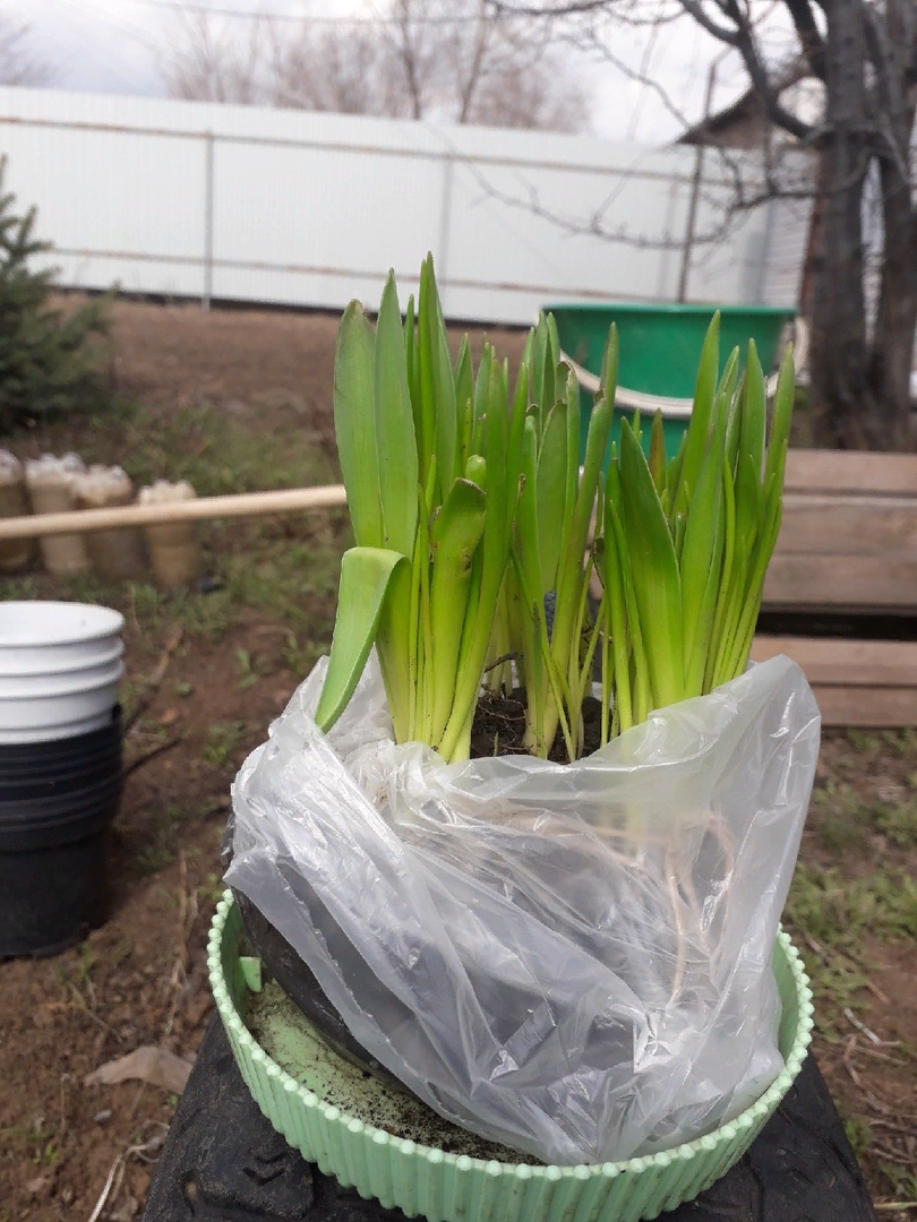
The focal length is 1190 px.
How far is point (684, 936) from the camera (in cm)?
47.3
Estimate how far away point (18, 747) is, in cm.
93.6
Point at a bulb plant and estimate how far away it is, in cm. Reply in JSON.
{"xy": [422, 515], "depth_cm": 51.0}
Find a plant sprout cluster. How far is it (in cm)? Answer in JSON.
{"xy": [539, 532], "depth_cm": 53.4}
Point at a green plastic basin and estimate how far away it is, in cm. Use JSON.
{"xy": [661, 349], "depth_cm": 129.5}
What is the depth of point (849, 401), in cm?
207.2
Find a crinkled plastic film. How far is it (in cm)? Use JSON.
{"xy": [545, 906], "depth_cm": 46.7}
